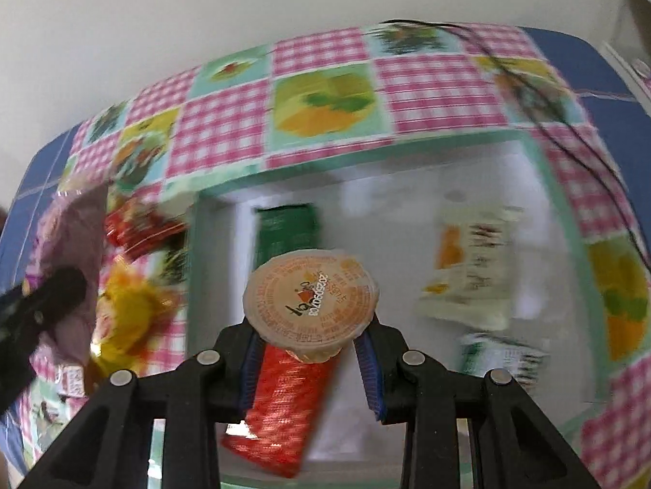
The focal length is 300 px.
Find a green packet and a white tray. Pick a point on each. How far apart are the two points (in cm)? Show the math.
Green packet: pixel (286, 228), depth ~ 20.7 cm
White tray: pixel (378, 202), depth ~ 22.7 cm
Difference across the image ~ 7.2 cm
Depth difference = 22.7 - 20.7 = 2.0 cm
Distance = sqrt(difference across the image**2 + depth difference**2) = sqrt(7.2**2 + 2.0**2) = 7.5 cm
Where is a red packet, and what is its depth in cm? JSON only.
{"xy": [292, 387], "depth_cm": 17.2}
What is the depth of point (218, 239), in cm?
24.6
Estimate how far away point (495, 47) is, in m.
0.277
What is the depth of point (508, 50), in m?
0.272
